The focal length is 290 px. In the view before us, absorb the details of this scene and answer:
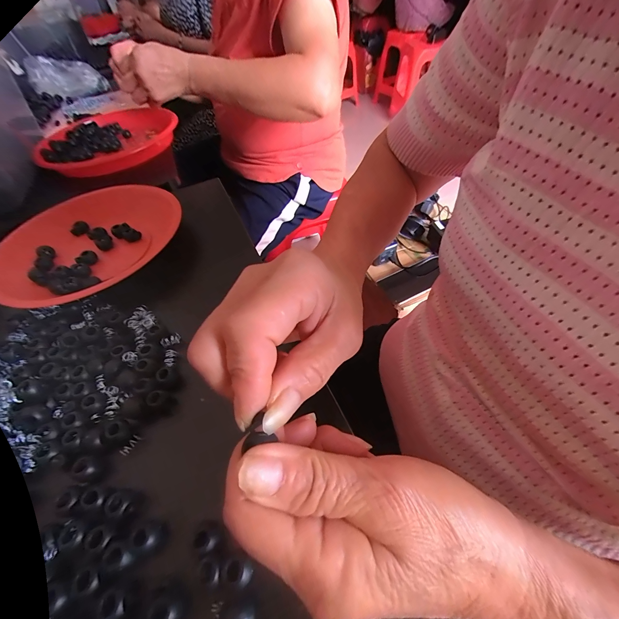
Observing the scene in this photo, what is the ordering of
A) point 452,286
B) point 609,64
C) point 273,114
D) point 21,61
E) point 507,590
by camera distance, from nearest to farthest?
point 507,590, point 609,64, point 452,286, point 273,114, point 21,61

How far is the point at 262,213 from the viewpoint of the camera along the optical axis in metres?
0.717

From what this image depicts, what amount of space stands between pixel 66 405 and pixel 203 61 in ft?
1.942

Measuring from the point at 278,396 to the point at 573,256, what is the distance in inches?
6.89

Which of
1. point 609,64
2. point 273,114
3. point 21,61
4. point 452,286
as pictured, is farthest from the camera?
point 21,61

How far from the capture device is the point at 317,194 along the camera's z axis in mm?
790

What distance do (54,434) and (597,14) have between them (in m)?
0.397

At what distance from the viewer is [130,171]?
19.72 inches

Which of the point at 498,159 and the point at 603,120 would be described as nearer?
the point at 603,120

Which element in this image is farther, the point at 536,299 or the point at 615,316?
the point at 536,299

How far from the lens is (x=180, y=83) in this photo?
544 mm

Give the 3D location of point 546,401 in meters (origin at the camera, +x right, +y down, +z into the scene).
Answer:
(0.161, 0.062, 0.196)

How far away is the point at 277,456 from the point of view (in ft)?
0.363

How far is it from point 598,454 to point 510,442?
50 millimetres

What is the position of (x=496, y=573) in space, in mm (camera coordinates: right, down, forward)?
(66, 93, 102)

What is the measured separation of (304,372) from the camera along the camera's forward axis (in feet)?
0.435

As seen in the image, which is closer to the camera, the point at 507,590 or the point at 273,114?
the point at 507,590

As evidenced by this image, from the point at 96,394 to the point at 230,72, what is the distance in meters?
0.553

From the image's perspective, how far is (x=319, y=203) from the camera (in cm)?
80.4

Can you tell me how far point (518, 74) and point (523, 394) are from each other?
0.215 meters

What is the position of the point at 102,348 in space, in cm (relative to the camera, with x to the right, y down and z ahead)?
(-16.7, 3.2, 23.3)

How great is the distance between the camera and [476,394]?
23.6 centimetres

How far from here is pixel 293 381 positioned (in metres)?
0.130
